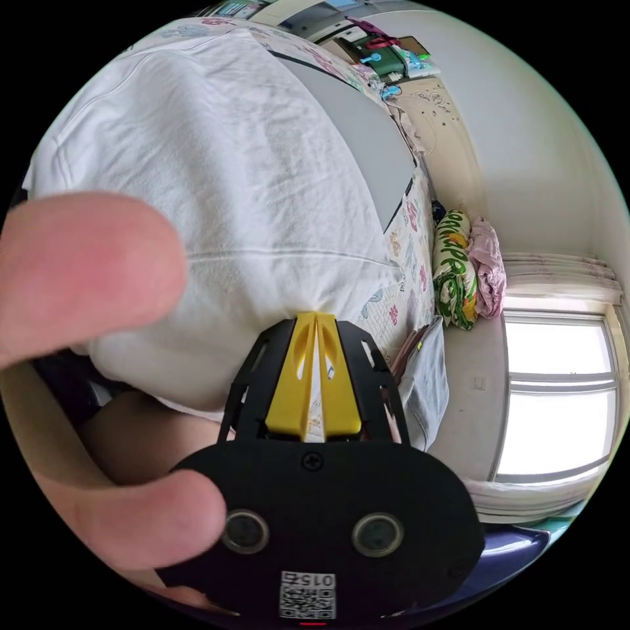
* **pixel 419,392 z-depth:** 46.0 cm
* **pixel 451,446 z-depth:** 89.3 cm
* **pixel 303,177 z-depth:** 18.7 cm
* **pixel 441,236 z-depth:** 133.9 cm
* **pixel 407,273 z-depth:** 65.0 cm
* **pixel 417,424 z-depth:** 44.0 cm
